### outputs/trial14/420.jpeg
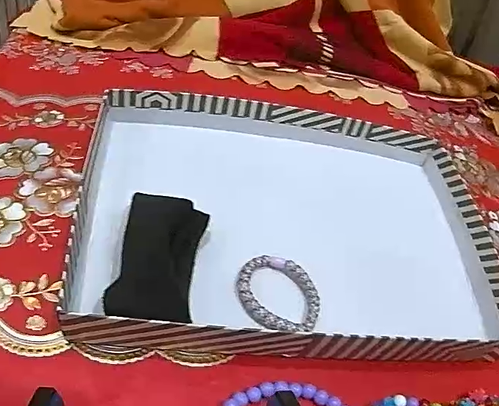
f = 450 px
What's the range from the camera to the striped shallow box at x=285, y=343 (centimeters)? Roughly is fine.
I'd say 26 centimeters.
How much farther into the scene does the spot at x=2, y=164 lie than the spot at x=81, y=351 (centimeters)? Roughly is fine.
That's about 10 centimeters.
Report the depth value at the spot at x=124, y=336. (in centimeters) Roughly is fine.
24 centimeters, roughly.
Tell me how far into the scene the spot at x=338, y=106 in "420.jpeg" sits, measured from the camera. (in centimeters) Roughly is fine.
About 52 centimeters from the camera.
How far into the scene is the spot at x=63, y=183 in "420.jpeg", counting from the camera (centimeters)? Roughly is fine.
I'd say 34 centimeters.
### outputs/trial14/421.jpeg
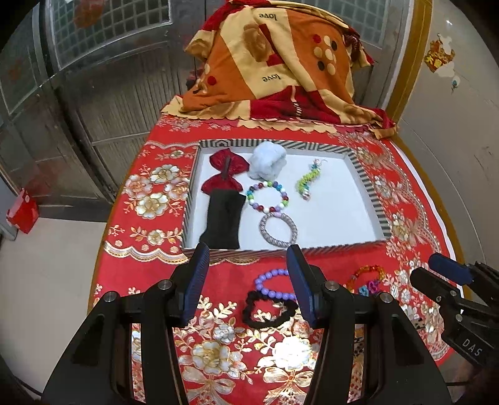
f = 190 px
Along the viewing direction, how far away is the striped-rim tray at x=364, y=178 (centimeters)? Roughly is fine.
Around 33 centimeters.
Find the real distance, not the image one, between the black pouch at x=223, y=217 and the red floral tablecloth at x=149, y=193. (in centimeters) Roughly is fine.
Looks like 17 centimeters.
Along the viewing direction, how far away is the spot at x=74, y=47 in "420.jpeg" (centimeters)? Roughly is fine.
It's roughly 51 centimeters from the lens.
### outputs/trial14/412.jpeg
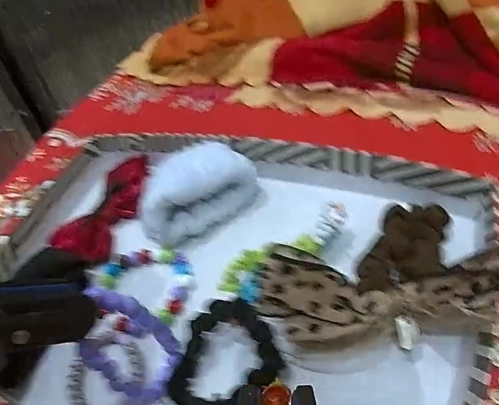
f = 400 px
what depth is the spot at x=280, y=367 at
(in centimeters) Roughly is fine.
Approximately 19 centimeters.
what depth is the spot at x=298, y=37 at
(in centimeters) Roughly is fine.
Somewhere near 43 centimeters.
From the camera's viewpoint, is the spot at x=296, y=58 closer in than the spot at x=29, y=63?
yes
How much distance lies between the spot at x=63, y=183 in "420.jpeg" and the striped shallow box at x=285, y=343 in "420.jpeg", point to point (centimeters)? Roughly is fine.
Best guess: 21 centimeters.
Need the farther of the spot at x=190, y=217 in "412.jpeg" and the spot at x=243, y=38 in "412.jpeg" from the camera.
The spot at x=243, y=38 in "412.jpeg" is further.
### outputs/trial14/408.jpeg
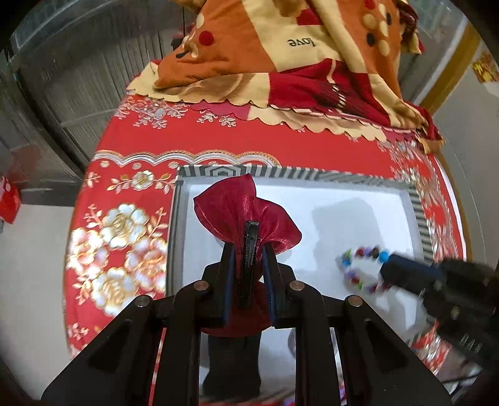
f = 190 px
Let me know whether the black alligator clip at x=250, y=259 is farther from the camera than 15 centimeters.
no
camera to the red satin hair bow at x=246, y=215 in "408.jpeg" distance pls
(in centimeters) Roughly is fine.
Approximately 12 centimeters.
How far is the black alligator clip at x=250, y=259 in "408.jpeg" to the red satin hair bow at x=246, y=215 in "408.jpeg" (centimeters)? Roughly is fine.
That's roughly 3 centimeters.
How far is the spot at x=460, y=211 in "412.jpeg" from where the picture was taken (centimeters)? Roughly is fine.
Close to 24 centimeters.
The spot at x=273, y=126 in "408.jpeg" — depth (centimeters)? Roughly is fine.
26 centimeters, roughly.
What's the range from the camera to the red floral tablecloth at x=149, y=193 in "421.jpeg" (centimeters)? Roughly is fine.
About 33 centimeters.
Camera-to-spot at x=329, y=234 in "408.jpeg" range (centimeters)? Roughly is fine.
Around 20 centimeters.
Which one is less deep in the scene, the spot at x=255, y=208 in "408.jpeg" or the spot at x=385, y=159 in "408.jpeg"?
Going with the spot at x=255, y=208 in "408.jpeg".
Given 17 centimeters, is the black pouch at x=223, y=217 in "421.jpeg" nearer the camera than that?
no
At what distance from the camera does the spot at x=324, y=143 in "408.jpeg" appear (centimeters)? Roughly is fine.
The depth is 26 centimeters.
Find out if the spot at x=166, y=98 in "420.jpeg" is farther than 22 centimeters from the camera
yes
